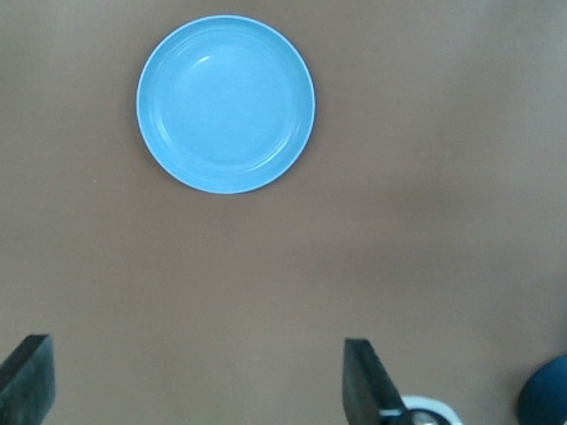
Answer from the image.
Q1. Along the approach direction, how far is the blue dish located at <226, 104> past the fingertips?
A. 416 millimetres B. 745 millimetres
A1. A

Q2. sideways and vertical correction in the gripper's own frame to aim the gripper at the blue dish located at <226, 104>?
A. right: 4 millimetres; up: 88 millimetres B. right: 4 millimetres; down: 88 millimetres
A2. A

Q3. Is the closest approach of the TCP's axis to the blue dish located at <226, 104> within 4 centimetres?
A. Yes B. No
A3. B

